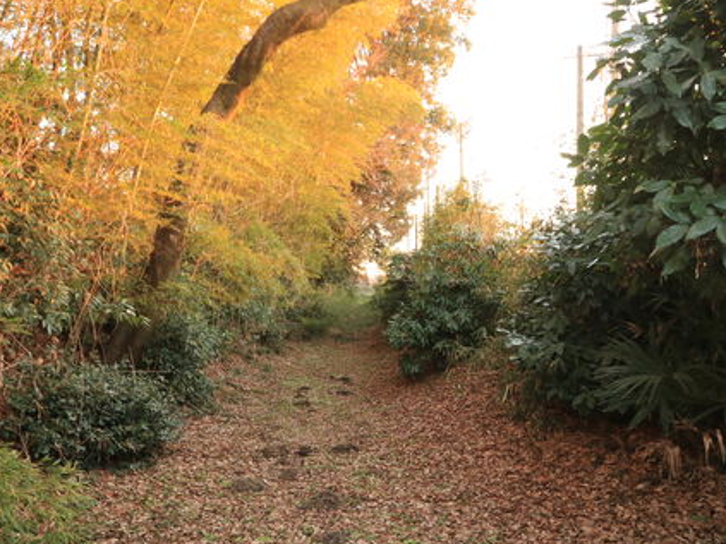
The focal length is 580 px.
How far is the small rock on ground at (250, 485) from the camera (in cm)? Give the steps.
Opposite edges: (228, 485), (268, 485)
Actual span ≈ 24.9 cm
Span in pixels = 268 − 228 = 40 px
Depth = focal length × actual span ÷ span in pixels = 580 × 24.9 ÷ 40 = 361.1 cm
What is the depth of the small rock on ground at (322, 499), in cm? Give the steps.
Opposite edges: (301, 501), (344, 500)
Actual span ≈ 25.2 cm
Span in pixels = √((344 − 301)² + (501 − 500)²) = 43 px
Depth = focal length × actual span ÷ span in pixels = 580 × 25.2 ÷ 43 = 339.9 cm
